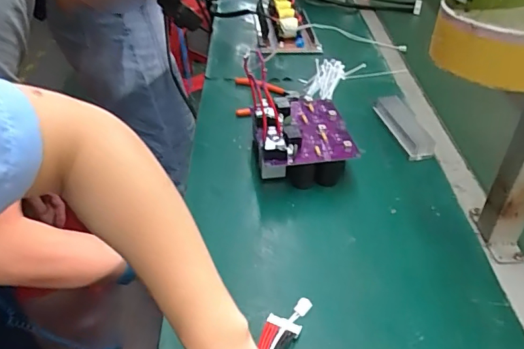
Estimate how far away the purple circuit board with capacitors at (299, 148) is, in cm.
71.4
